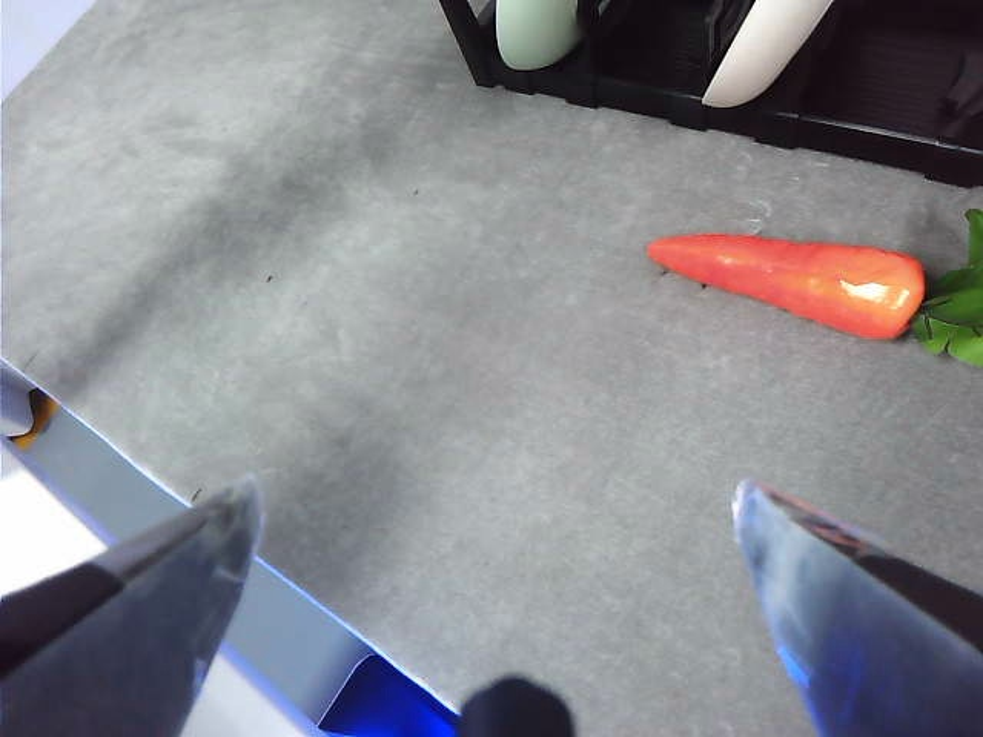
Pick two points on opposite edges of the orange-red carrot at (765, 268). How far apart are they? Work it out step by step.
Real size ~ 13.5 cm
Edge pixels: (652, 244), (920, 303)
Apparent size = sqrt((920 - 652)**2 + (303 - 244)**2) = 274 px
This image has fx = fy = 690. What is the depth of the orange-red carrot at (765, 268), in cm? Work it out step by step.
Distance from the camera = focal length * real size / apparent size = 690 * 13.5 / 274 = 34.0 cm
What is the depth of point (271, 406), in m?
0.44
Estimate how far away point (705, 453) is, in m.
0.34
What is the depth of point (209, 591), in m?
0.11
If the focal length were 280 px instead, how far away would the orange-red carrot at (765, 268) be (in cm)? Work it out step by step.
Distance from the camera = focal length * real size / apparent size = 280 * 13.5 / 274 = 13.8 cm
